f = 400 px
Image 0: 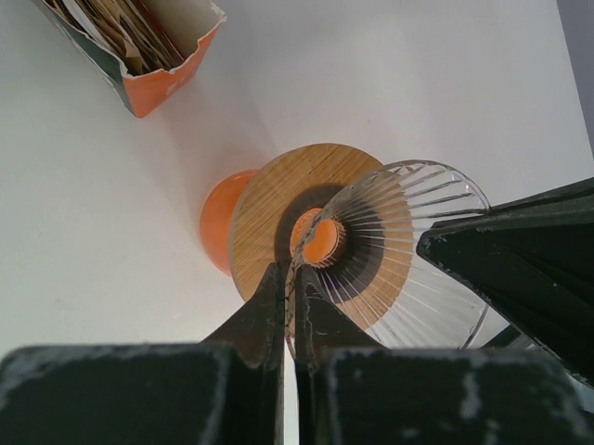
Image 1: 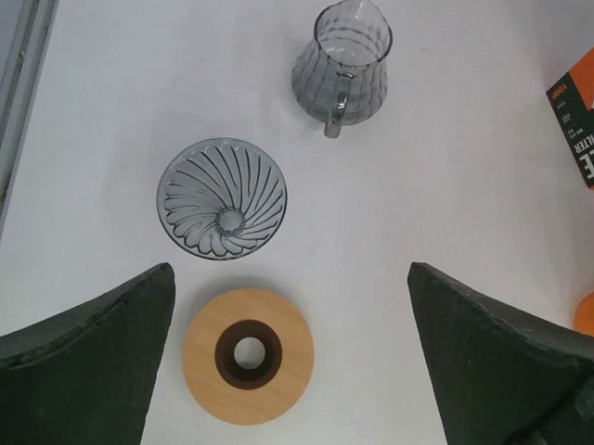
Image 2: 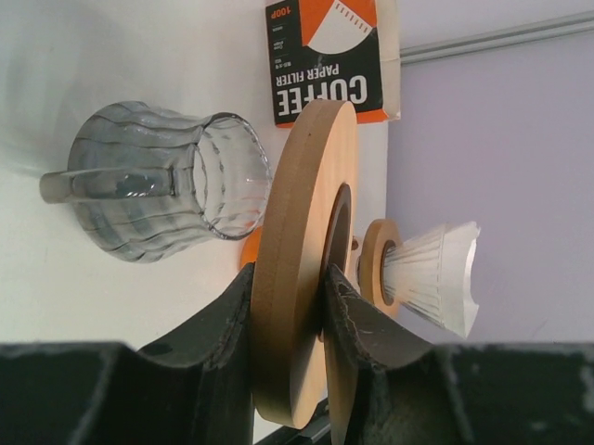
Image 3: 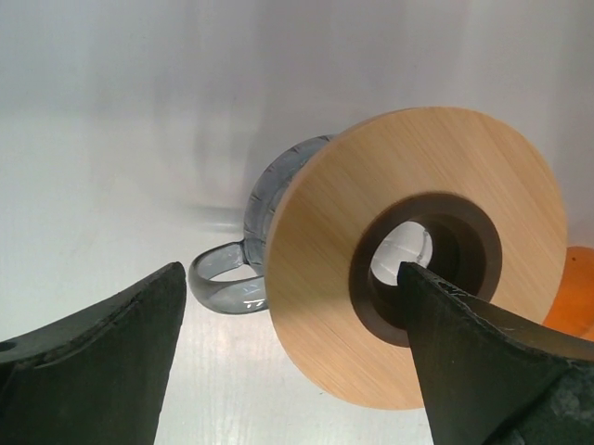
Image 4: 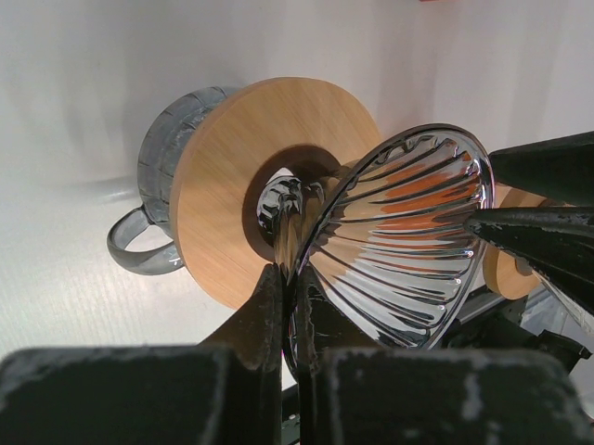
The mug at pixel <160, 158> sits 23.2 centimetres from the camera.
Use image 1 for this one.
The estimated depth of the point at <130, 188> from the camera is 41.9 centimetres.
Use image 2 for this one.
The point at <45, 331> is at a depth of 23.3 centimetres.
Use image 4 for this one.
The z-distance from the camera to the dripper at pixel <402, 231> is 18.2 centimetres.
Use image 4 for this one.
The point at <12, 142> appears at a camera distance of 21.3 centimetres.
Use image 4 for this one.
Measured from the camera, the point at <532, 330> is 70.4 centimetres away.
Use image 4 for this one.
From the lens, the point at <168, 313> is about 30.2 centimetres away.
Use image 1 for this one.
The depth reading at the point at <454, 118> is 47.2 centimetres.
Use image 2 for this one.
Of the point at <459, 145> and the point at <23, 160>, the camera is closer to the point at <23, 160>.
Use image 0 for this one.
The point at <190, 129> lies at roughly 28.6 centimetres from the camera.
